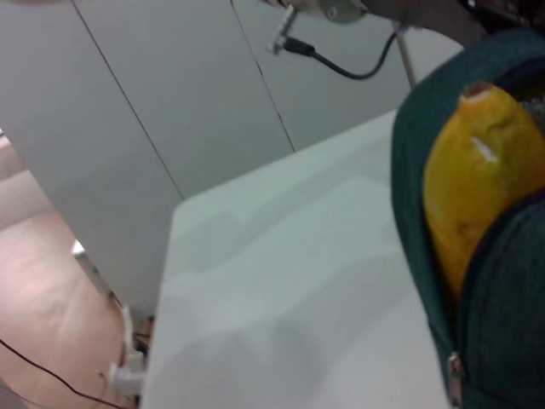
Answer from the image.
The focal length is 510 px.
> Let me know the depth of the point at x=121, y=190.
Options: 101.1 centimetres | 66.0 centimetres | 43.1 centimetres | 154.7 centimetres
154.7 centimetres
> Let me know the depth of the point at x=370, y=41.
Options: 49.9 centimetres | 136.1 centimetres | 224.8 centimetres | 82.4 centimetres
136.1 centimetres
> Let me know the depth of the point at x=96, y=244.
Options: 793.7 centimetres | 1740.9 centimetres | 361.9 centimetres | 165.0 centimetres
165.0 centimetres
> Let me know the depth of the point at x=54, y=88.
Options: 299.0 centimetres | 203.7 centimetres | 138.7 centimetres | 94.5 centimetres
138.7 centimetres
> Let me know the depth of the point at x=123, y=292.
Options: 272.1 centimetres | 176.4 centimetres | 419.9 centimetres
176.4 centimetres
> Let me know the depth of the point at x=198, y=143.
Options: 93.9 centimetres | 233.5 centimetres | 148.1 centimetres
148.1 centimetres
